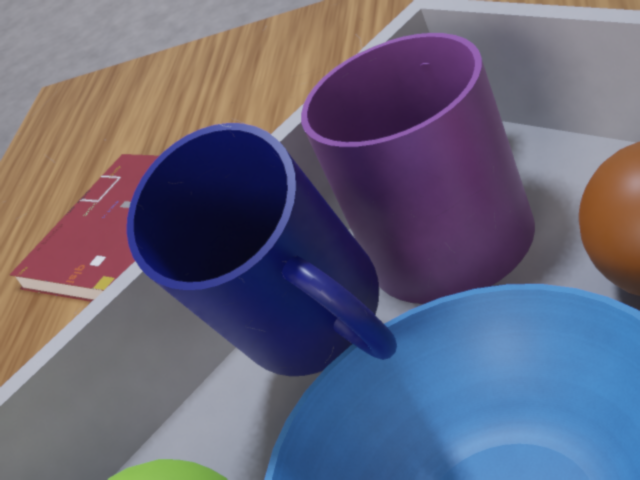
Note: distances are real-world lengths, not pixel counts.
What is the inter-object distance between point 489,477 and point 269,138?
0.509 ft

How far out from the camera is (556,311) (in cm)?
40.5

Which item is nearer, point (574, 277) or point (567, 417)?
point (567, 417)

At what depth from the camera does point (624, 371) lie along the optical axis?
387 mm

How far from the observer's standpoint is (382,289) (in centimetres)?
51.4

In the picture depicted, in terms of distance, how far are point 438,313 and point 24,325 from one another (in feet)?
0.979

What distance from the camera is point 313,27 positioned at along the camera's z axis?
0.777 meters

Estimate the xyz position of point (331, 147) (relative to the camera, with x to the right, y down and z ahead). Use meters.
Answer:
(0.005, -0.040, 0.449)

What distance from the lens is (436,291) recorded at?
1.597ft

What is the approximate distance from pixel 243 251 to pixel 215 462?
0.096 meters

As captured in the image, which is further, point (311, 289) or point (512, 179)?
point (512, 179)

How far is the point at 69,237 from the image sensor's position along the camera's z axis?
25.60 inches

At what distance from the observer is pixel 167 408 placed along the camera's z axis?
50.0cm

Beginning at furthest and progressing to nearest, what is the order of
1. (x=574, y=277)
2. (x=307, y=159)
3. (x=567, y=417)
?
1. (x=307, y=159)
2. (x=574, y=277)
3. (x=567, y=417)

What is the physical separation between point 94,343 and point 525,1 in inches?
15.13

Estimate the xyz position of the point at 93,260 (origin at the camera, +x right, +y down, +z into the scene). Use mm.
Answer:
(-135, 12, 619)

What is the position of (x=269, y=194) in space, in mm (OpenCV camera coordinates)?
(-21, -19, 441)

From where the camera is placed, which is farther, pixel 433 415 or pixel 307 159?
pixel 307 159

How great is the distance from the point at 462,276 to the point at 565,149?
0.111 meters

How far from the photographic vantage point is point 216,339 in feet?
1.683

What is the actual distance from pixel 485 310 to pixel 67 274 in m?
0.294

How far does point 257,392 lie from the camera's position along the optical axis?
0.492m

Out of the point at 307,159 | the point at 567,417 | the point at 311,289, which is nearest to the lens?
the point at 311,289
